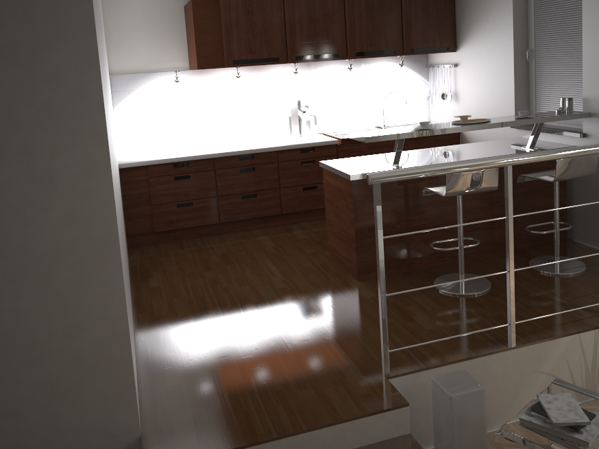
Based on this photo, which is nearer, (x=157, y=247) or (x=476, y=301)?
(x=476, y=301)

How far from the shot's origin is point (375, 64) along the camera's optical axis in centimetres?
653

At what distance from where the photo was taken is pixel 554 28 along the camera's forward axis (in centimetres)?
489

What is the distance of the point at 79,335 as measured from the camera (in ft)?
8.73

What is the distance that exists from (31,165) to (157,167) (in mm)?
3085

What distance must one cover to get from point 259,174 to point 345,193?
5.19 ft

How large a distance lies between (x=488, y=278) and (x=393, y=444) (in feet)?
5.86

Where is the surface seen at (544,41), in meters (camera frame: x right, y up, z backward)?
(2.13, 1.58, -5.03)

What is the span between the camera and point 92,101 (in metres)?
2.43

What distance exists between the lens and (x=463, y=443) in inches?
118

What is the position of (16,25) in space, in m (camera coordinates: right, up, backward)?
(-1.11, 0.78, -2.28)

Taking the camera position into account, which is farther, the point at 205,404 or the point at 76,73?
the point at 205,404

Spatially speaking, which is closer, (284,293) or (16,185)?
(16,185)

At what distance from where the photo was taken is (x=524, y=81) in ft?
17.5

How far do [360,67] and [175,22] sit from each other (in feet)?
6.72

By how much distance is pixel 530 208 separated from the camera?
15.6 ft

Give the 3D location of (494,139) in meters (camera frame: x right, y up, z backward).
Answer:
(1.90, 0.82, -5.76)

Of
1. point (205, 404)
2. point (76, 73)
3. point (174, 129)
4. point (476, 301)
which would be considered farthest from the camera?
point (174, 129)

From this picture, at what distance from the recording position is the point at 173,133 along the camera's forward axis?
6.08 m

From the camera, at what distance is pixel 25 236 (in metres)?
2.49

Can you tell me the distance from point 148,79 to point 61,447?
3956 mm

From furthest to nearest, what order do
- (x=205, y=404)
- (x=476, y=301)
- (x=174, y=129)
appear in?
(x=174, y=129) > (x=476, y=301) > (x=205, y=404)

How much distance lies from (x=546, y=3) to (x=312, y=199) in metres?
2.79
